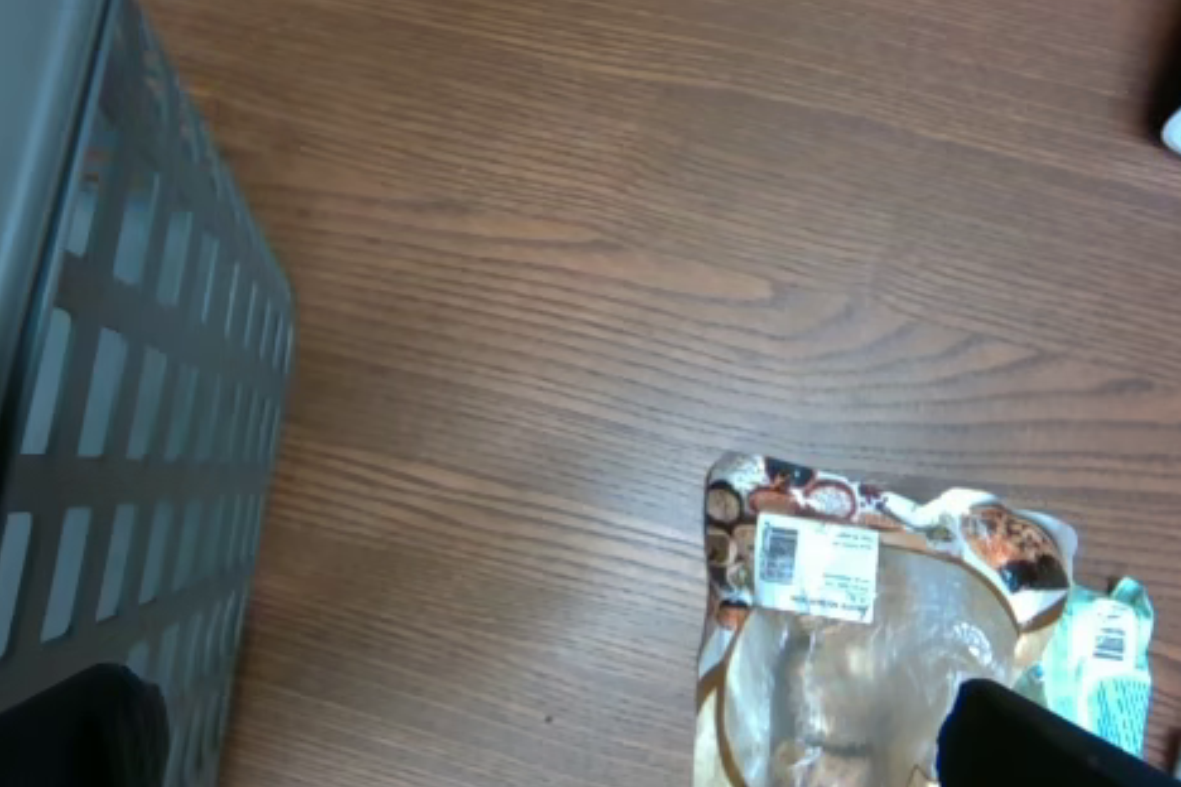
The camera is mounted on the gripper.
If the grey basket located at (13, 293) were slid straight up to the top edge of the photo, would it still be in the right half?
1. no 2. yes
1.
Starting from the centre of the picture, which direction leads away from the grey basket located at (13, 293), left or right?
1. right 2. left
1.
